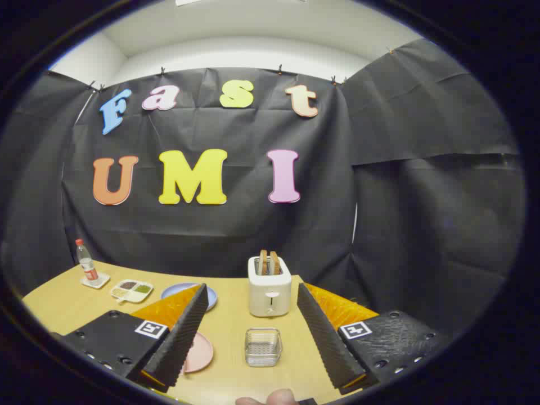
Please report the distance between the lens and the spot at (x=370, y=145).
It's roughly 813 millimetres from the lens.
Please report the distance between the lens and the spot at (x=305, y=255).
It's roughly 907 millimetres from the lens.
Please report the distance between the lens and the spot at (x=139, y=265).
It's roughly 711 millimetres from the lens.
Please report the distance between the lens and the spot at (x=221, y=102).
It's roughly 842 millimetres from the lens.
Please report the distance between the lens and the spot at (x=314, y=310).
It's roughly 95 millimetres from the lens.
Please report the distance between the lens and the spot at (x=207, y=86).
It's roughly 813 millimetres from the lens.
